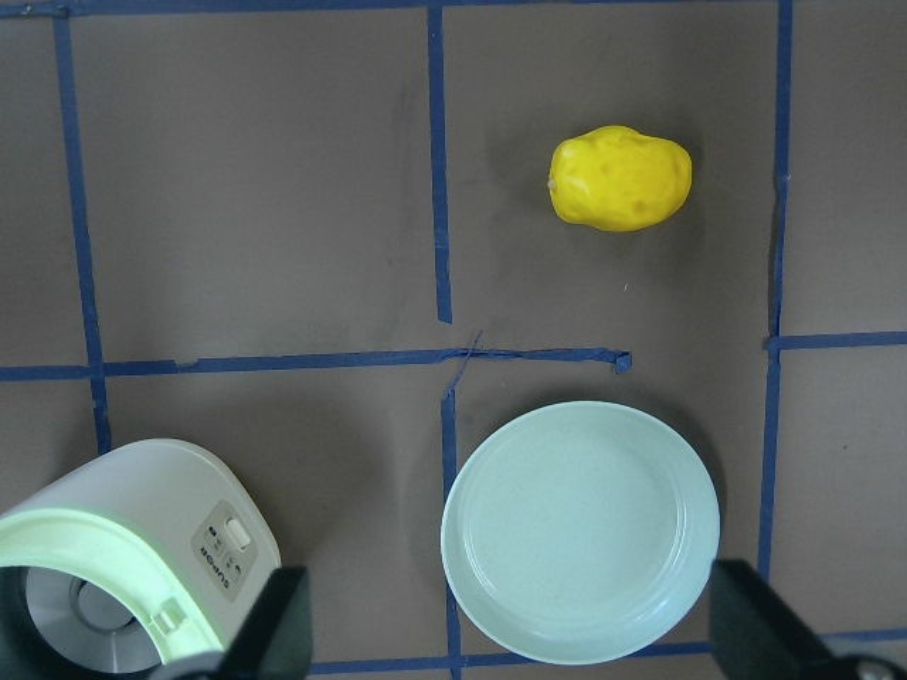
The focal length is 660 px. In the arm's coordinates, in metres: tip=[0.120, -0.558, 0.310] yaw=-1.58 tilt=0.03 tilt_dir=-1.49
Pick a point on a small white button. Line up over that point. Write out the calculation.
Small white button: pixel (234, 527)
Going straight down, the gripper lands at: (461, 382)
Offset right in the image: about -0.143 m
Offset up in the image: about -0.074 m
Image right, in the arm's axes = (cos(yaw), sin(yaw)) = (cos(-1.58), sin(-1.58)) = (-0.009, -1.000)
Image up, in the arm's axes = (-sin(yaw), cos(yaw)) = (1.000, -0.009)
Move = offset right * image right + offset up * image up = -0.143 * (-0.009, -1.000) + (-0.074) * (1.000, -0.009) = (-0.073, 0.144) m
Goal = tip + move = (0.120, -0.558) + (-0.073, 0.144) = (0.047, -0.414) m
Length of the move = sqrt((-0.073)^2 + 0.144^2) = 0.161 m
Lined up to begin with (within 0.02 m)? 0.161 >= 0.02, so no
